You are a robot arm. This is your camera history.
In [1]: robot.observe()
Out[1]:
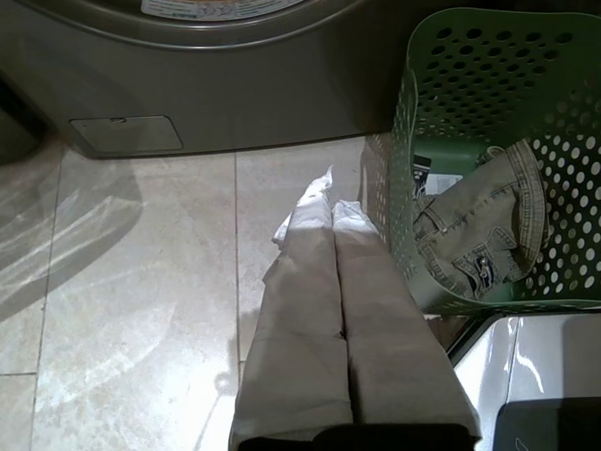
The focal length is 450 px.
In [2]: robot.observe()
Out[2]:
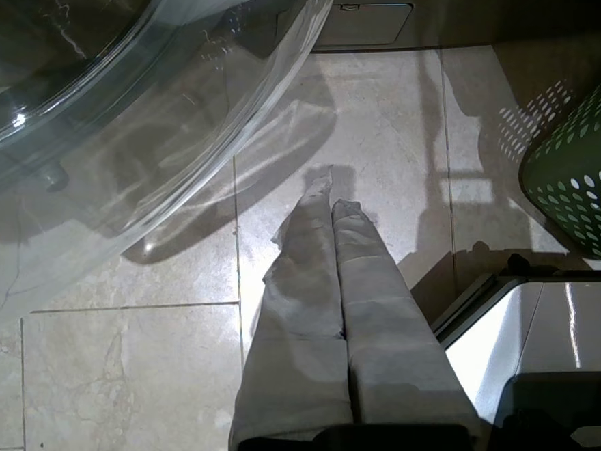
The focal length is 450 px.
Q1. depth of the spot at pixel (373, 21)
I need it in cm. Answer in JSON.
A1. {"value_cm": 59.4}

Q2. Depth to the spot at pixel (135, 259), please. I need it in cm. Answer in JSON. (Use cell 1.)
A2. {"value_cm": 76.3}

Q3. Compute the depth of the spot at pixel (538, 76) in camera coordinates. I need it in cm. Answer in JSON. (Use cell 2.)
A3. {"value_cm": 70.4}

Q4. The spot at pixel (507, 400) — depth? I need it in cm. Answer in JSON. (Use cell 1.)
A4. {"value_cm": 47.8}

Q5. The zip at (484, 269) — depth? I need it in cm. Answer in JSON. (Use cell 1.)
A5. {"value_cm": 67.1}

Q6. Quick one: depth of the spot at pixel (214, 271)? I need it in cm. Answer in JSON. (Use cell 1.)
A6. {"value_cm": 75.9}

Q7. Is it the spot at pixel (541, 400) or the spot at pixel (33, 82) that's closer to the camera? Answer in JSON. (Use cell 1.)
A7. {"value": "spot at pixel (541, 400)"}

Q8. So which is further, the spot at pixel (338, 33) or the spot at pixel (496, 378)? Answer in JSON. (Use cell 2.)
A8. {"value": "spot at pixel (338, 33)"}

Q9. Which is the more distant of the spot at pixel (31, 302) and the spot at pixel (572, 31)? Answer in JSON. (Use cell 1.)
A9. {"value": "spot at pixel (31, 302)"}

